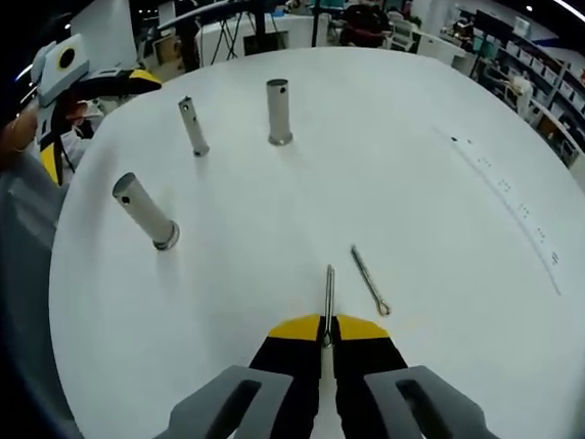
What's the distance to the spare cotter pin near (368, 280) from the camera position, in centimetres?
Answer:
13.0 centimetres
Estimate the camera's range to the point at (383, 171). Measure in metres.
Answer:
0.185 metres
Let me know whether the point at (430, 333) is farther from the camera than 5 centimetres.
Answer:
yes
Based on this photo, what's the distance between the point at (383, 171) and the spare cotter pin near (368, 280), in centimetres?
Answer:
10.7 centimetres
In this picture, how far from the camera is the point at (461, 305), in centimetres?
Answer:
11.3 centimetres
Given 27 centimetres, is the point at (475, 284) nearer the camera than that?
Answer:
yes
